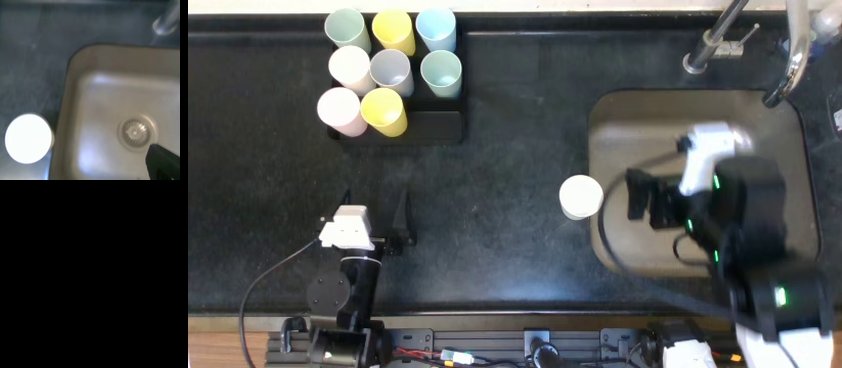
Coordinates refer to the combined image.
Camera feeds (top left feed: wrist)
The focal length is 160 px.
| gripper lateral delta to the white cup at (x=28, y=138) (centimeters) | 6.2 left |
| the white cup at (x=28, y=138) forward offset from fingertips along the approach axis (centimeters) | 11.7 |
